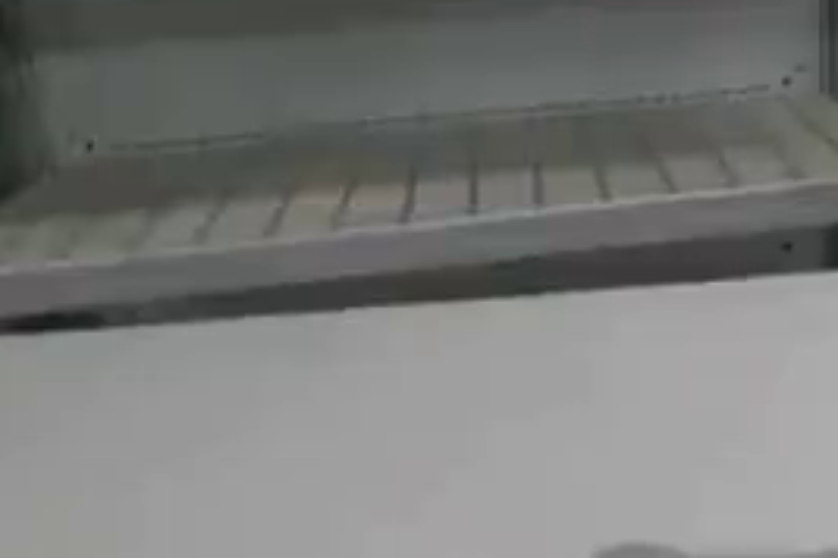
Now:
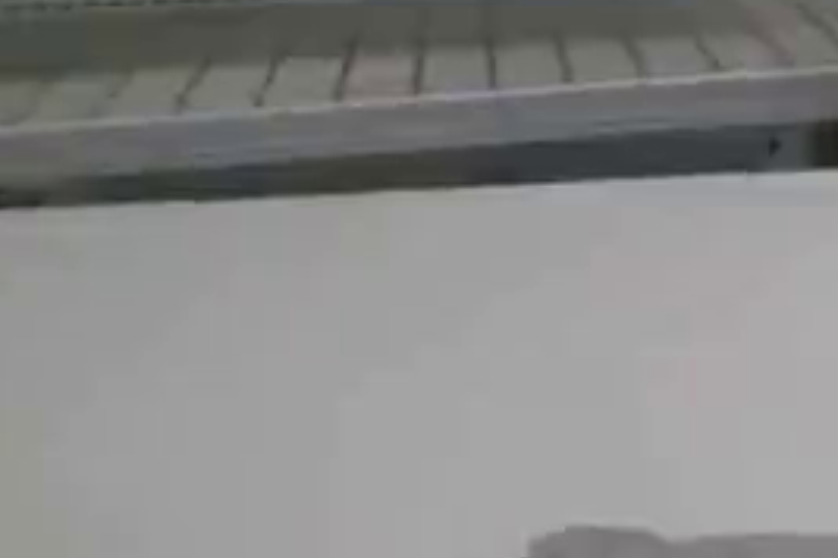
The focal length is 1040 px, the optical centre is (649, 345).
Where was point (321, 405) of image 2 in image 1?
[433, 461]
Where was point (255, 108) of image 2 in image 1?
[335, 230]
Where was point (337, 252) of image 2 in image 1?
[431, 348]
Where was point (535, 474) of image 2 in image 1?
[594, 504]
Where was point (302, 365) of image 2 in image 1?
[415, 433]
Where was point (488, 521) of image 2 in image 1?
[562, 536]
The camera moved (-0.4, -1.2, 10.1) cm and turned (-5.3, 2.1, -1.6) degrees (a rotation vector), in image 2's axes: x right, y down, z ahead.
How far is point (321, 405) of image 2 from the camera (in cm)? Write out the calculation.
Same point in image 1: (433, 461)
Lens distortion: small
With the camera's turn undone = (433, 461) rotated by (5.3, -2.1, 1.6) degrees = (392, 358)
Shift in x = 392 - 321 = 71 px
Pixels from centre = 392 - 649 = -257 px
Depth = (focal length * move right - pixels from centre * move ahead) / shift = (1040 * (-0.4) - (-257) * 10.1) / 71 = (-416 - (-2595.7)) / 71 = 2179.7 / 71 = 30.7 cm
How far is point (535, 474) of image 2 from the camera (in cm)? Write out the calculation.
Same point in image 1: (594, 504)
Lens distortion: small
With the camera's turn undone = (594, 504) rotated by (5.3, -2.1, 1.6) degrees = (553, 405)
Shift in y = 405 - 474 = -69 px
Pixels from centre = 405 - 345 = 60 px
Depth = (focal length * move down - pixels from centre * move ahead) / shift = (1040 * (-1.2) - 60 * 10.1) / (-69) = (-1248 - 606) / (-69) = -1854 / (-69) = 26.9 cm
